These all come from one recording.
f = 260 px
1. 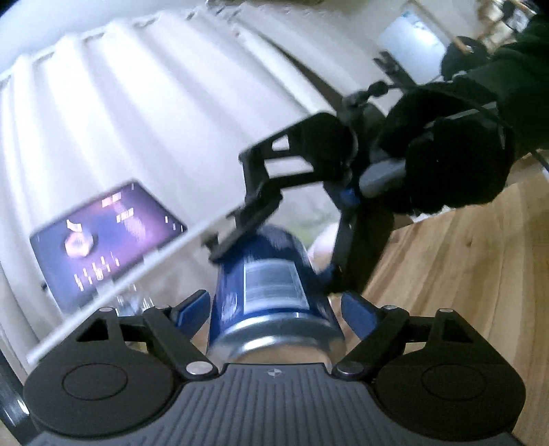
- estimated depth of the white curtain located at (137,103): 76.9 centimeters
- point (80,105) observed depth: 66.8 centimeters
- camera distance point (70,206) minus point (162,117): -20.0 centimeters
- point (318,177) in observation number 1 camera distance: 17.9 centimeters
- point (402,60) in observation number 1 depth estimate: 195.3 centimeters
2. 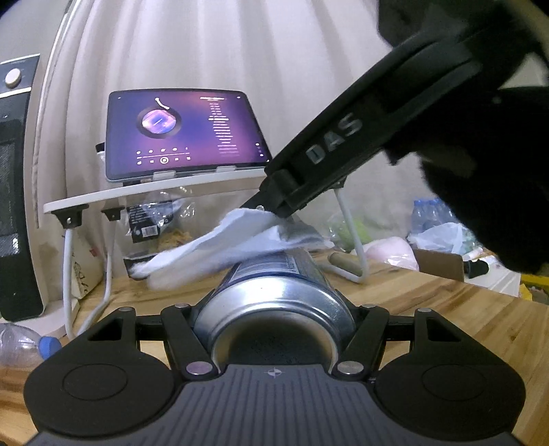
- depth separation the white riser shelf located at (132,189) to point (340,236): 55.2 centimeters
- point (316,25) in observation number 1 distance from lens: 158.6 centimeters
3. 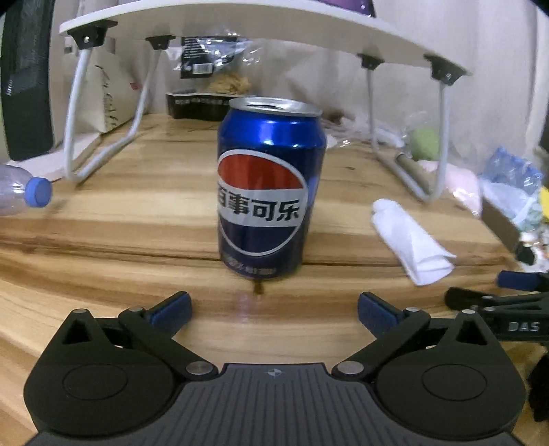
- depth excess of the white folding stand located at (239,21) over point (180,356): 14.4 centimeters
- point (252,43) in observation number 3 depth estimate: 47.2 centimeters
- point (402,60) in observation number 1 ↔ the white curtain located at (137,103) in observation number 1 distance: 252.0 centimeters
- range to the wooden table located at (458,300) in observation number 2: 28.0 centimeters
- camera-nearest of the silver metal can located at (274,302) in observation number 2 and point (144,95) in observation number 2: the silver metal can located at (274,302) in observation number 2
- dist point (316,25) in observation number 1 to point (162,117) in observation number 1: 169.0 centimeters
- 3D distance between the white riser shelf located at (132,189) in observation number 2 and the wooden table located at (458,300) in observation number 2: 43.7 centimeters
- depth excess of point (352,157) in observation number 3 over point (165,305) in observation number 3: 31.6 centimeters
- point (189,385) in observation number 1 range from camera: 5.2 centimeters
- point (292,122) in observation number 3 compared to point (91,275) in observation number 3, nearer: point (292,122) in observation number 3
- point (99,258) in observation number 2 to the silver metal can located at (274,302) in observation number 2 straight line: 75.5 centimeters
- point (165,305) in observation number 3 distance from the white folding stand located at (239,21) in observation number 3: 28.4 centimeters
